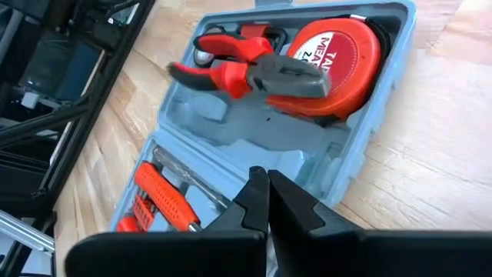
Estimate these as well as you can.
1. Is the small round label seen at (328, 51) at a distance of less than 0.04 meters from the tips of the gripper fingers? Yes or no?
No.
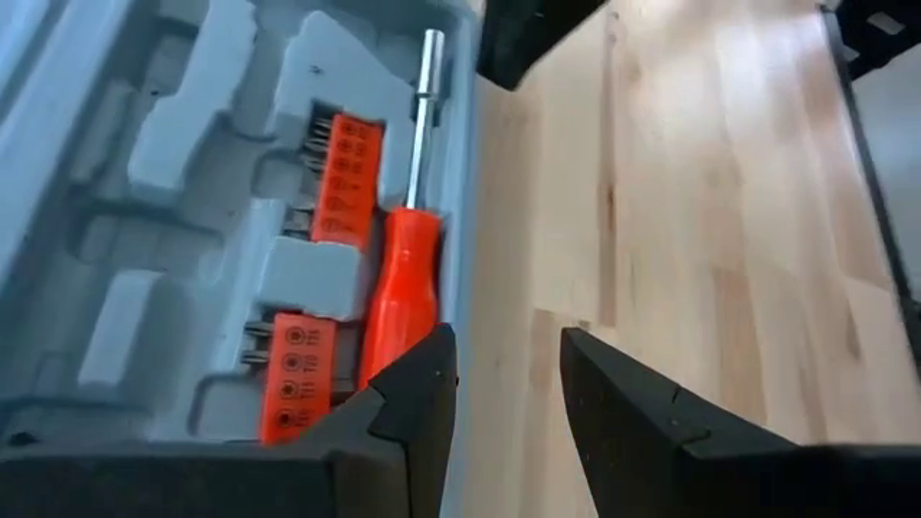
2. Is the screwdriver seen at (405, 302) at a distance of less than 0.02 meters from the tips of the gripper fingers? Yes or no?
No.
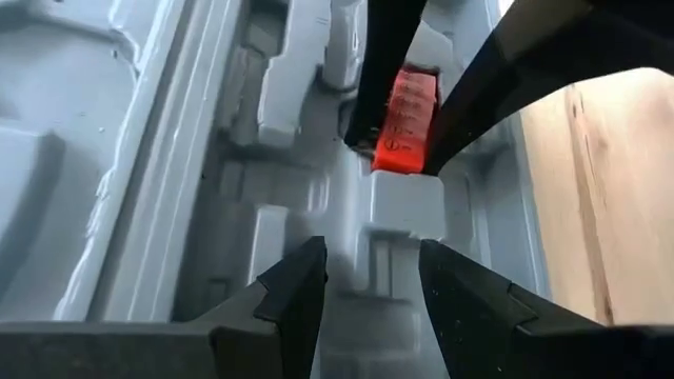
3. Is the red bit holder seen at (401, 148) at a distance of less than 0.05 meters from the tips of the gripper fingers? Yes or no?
Yes.
